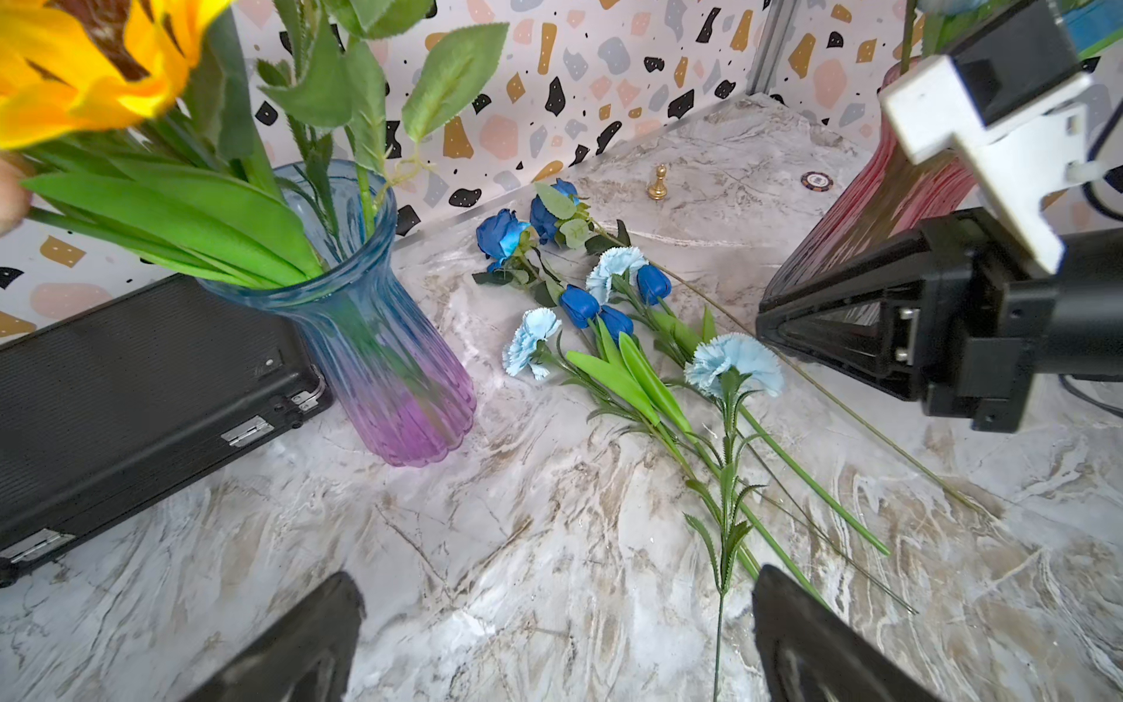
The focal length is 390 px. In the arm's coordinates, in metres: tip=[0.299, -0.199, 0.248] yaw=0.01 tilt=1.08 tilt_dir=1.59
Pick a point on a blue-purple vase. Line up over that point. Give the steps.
Blue-purple vase: pixel (389, 364)
Where the gripper would land: (561, 637)
Offset right in the picture ≈ -0.111 m
Offset up in the picture ≈ 0.135 m
Picture right, in the arm's axes = (cos(yaw), sin(yaw)) = (cos(0.01), sin(0.01)) = (1.000, 0.010)
Picture up, in the arm's axes = (-sin(yaw), cos(yaw)) = (-0.010, 1.000)
Move = offset right * picture right + offset up * picture up = -0.111 * (1.000, 0.010) + 0.135 * (-0.010, 1.000) = (-0.112, 0.134) m
Target = tip + move = (0.299, -0.199) + (-0.112, 0.134) = (0.187, -0.065) m
Distance to move = sqrt((-0.112)^2 + 0.134^2) = 0.175 m
Lined up already (within 0.02 m)? 0.175 >= 0.02, so no
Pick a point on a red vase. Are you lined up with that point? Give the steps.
Red vase: pixel (864, 213)
Where the gripper would land: (561, 637)
Offset right in the picture ≈ 0.233 m
Offset up in the picture ≈ 0.247 m
Picture right, in the arm's axes = (cos(yaw), sin(yaw)) = (cos(0.01), sin(0.01)) = (1.000, 0.010)
Picture up, in the arm's axes = (-sin(yaw), cos(yaw)) = (-0.010, 1.000)
Move = offset right * picture right + offset up * picture up = 0.233 * (1.000, 0.010) + 0.247 * (-0.010, 1.000) = (0.231, 0.249) m
Target = tip + move = (0.299, -0.199) + (0.231, 0.249) = (0.530, 0.050) m
Distance to move = sqrt(0.231^2 + 0.249^2) = 0.340 m
Lined up (within 0.02 m)? 0.340 >= 0.02, so no
